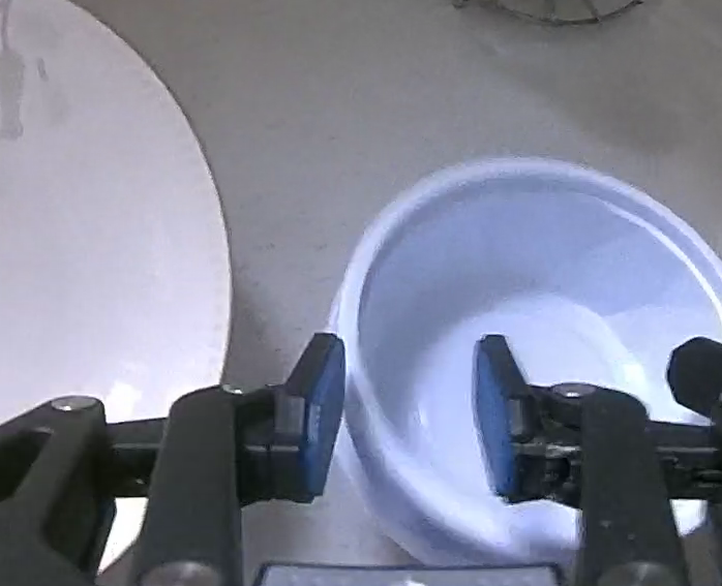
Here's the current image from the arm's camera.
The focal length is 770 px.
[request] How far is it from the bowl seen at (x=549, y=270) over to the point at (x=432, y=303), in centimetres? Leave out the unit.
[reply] 3.6
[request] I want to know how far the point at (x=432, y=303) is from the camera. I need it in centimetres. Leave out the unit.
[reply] 21.1
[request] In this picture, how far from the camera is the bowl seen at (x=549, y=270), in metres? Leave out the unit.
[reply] 0.218
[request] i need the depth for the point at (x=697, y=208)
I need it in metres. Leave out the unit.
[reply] 0.317
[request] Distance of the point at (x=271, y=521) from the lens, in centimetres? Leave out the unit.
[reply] 23.6
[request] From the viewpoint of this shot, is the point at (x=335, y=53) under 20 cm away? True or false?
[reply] false
